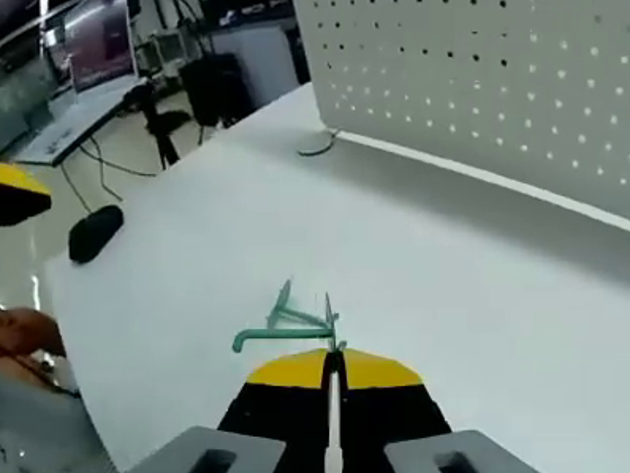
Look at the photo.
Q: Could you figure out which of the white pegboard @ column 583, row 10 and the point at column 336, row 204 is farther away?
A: point at column 336, row 204
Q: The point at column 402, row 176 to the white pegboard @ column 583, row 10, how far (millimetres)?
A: 246
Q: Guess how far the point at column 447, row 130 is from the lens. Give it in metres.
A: 0.31
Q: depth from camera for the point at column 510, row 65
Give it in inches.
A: 8
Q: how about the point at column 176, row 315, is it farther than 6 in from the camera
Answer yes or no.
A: Yes.
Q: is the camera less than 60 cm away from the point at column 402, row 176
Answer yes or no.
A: Yes.
